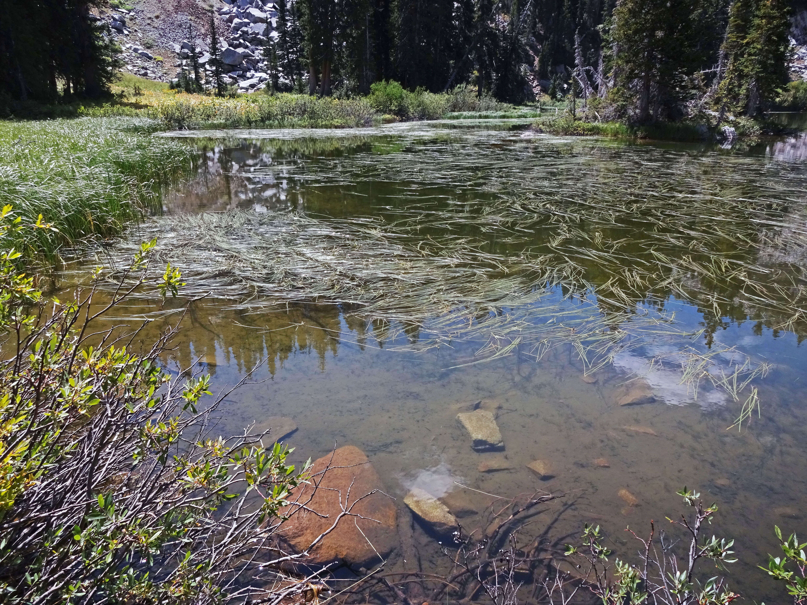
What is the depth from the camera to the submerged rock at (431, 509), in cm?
216.8
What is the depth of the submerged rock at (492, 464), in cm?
244.3
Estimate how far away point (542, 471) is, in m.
2.414
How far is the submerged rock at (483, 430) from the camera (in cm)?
266.2
